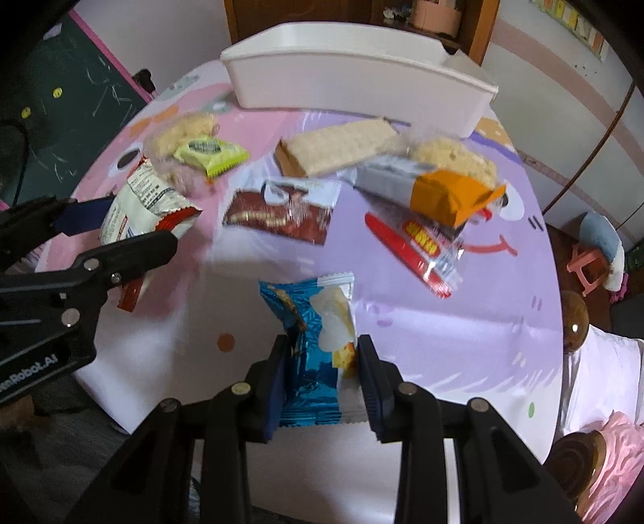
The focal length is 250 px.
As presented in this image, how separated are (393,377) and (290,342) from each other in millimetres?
47

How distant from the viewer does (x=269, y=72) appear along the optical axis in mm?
195

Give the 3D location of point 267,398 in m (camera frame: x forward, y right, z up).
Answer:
(0.070, -0.018, -0.038)

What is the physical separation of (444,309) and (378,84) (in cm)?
22.8

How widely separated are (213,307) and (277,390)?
95 mm

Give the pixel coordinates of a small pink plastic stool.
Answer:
[586, 264]

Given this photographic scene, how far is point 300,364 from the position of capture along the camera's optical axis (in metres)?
0.10

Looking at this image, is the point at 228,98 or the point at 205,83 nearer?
the point at 228,98

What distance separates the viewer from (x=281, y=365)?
0.304ft

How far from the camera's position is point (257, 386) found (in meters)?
0.08

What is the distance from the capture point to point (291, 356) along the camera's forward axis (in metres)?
0.10

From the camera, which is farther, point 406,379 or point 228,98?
point 228,98

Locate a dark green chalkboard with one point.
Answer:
(77, 105)

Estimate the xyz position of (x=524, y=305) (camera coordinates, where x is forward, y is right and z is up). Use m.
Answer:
(0.151, 0.166, -0.023)

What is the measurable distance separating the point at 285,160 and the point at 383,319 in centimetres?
15.5

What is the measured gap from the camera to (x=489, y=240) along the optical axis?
175 millimetres

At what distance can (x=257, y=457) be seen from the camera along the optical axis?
11.7cm

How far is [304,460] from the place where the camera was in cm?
11.7

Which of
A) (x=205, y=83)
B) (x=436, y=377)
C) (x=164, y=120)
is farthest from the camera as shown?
(x=205, y=83)
